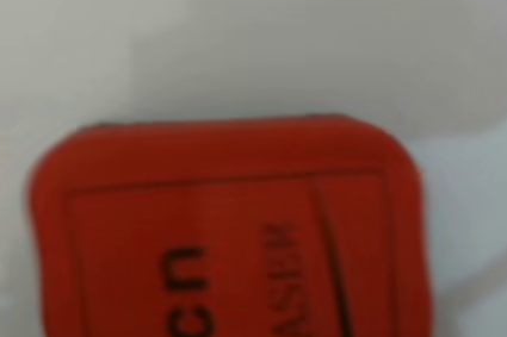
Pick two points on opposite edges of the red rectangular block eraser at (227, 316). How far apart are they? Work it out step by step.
Real size ~ 5.4 cm
Edges: (44, 318), (429, 315)
Size in the image = sqrt((429 - 44)**2 + (318 - 315)**2) = 385 px
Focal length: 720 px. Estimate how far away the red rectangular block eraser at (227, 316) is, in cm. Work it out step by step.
Depth = focal length * real size / size in the image = 720 * 5.4 / 385 = 10.1 cm
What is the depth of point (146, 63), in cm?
11.4
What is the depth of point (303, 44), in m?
0.114
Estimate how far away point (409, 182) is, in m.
0.100
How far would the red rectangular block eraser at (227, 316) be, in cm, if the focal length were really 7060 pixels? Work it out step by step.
Depth = focal length * real size / size in the image = 7060 * 5.4 / 385 = 99.0 cm
